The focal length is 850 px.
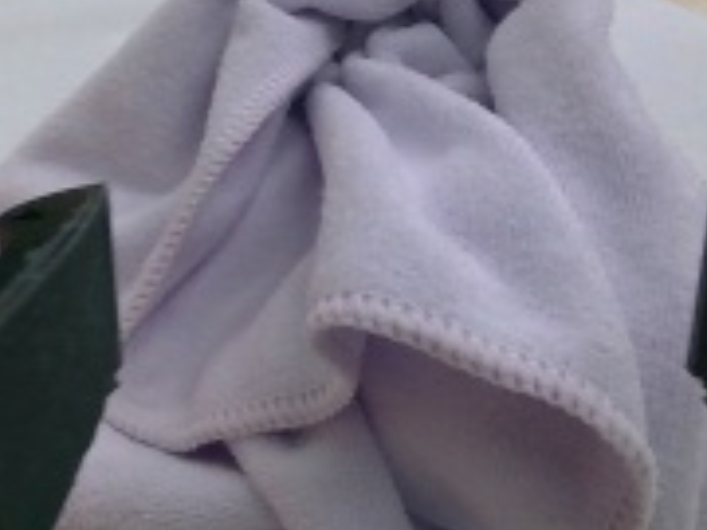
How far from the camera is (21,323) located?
74mm

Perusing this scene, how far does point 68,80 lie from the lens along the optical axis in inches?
12.49

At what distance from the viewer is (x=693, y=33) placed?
47.2cm

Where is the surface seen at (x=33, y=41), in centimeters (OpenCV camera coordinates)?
(-13.3, -9.3, 34.2)

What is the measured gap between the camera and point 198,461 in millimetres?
154

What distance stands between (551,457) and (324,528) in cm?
4.4

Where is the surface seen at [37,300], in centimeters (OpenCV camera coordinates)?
(-2.9, 0.3, 7.8)

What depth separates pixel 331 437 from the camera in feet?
0.457

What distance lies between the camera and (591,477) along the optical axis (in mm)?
119

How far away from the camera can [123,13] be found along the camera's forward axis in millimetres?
379

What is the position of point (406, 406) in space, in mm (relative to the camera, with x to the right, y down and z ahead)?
(8, 21, 131)

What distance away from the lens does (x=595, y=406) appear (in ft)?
0.345

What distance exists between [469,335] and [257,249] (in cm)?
6.8

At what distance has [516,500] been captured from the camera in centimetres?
13.8

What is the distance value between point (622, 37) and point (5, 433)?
0.442 meters
